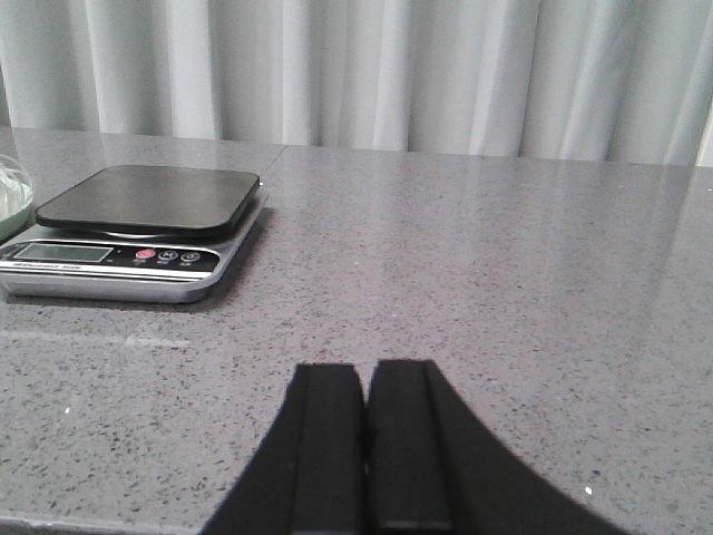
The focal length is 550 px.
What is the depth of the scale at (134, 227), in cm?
38.7
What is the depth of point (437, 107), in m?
0.77
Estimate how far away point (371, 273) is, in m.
0.40
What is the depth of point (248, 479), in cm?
7.4
